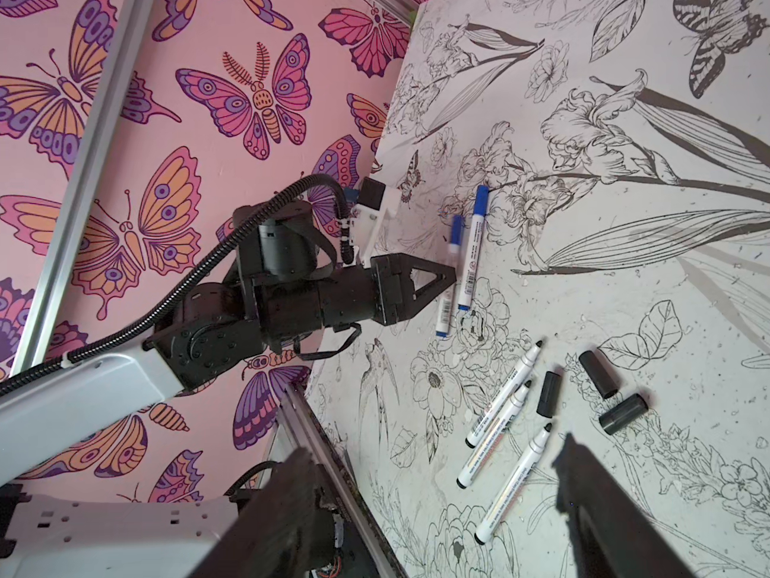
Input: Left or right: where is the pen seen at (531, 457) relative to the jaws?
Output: Right
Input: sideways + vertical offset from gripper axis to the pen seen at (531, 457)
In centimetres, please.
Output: Right 8.4cm, down 21.8cm
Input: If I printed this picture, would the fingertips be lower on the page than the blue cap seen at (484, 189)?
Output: Yes
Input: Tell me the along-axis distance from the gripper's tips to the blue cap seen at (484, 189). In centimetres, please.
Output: Around 38.0cm
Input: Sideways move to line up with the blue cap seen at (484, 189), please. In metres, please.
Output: Right 0.061m
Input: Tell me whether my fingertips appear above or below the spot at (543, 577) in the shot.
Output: Above
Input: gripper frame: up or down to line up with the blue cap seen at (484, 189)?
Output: Down
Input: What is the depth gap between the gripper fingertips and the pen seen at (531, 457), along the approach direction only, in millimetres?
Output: Around 164mm
